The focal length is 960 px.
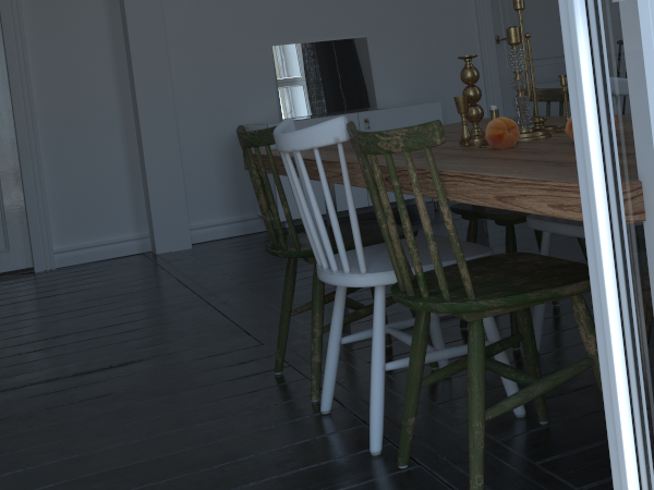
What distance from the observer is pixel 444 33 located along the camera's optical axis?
271 inches

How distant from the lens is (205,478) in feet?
8.16

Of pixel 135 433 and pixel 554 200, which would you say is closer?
pixel 554 200

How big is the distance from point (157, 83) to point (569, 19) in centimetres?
509

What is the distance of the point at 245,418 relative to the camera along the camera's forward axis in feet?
9.45

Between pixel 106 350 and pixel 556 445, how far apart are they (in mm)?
2116

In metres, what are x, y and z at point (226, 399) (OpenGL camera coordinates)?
(-0.30, -0.47, -3.09)

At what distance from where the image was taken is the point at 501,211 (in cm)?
313

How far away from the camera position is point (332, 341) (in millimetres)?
2758

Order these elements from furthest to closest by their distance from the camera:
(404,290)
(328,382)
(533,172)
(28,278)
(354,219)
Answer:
1. (28,278)
2. (328,382)
3. (354,219)
4. (404,290)
5. (533,172)

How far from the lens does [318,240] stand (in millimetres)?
2547

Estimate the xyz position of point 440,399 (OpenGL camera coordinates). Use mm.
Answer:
(326, -433, -2790)

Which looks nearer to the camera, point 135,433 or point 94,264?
point 135,433

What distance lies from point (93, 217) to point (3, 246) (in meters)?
0.54

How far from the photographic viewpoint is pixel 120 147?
6.24 meters

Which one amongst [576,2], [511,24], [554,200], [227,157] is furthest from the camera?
[511,24]

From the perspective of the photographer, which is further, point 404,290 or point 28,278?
point 28,278

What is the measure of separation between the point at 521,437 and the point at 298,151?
899 millimetres

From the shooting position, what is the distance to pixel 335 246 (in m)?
2.89

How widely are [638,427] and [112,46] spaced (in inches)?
181

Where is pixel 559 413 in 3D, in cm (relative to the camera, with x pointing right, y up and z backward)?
(61, -44, -254)

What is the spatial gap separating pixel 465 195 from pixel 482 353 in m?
0.36

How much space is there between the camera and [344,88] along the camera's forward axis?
21.8 feet
